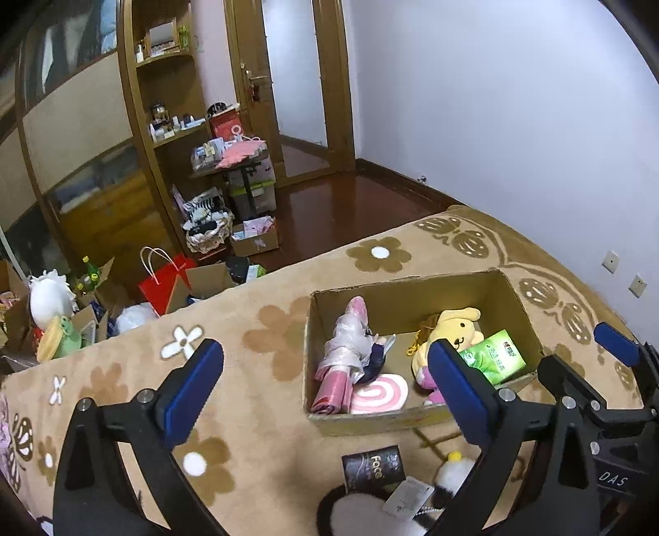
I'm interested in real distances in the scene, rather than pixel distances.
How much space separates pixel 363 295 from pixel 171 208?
119.5cm

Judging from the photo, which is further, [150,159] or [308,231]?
[308,231]

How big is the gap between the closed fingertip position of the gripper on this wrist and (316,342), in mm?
160

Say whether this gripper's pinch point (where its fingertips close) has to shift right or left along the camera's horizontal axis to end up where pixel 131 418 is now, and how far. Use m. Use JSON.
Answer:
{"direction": "left", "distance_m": 0.059}

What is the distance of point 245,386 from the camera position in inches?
12.34

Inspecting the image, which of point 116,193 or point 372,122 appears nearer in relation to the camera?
point 116,193

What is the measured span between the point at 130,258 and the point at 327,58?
1977mm

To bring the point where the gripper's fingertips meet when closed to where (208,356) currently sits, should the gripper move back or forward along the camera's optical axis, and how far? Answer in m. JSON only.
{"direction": "back", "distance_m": 0.039}

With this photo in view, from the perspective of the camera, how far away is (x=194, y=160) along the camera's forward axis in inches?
42.84

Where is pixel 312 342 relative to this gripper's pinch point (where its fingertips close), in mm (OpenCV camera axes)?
(-14, 42, 129)

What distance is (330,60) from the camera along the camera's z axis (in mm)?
1507

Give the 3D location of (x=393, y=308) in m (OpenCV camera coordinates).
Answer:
(0.085, 0.049, 0.309)

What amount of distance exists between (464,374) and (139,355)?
0.502 meters

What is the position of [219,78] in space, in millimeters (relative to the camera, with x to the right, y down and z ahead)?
(-720, -1279, 1244)

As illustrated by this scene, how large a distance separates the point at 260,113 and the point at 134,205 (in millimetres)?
1088

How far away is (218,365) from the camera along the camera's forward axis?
3.95 inches

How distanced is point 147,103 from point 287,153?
1.204 metres

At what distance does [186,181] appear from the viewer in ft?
4.068

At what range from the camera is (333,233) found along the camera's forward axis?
1.462 m

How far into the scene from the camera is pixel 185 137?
1.095 metres

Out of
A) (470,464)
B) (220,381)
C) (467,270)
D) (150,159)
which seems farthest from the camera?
(150,159)

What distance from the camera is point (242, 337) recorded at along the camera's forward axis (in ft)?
1.242

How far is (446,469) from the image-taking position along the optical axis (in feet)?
0.582

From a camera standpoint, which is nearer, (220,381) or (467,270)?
(220,381)

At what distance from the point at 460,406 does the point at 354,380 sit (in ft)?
0.517

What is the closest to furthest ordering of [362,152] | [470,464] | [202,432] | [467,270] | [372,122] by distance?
[470,464] → [202,432] → [467,270] → [372,122] → [362,152]

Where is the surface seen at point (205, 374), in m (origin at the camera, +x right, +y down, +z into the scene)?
(-0.048, 0.042, 0.087)
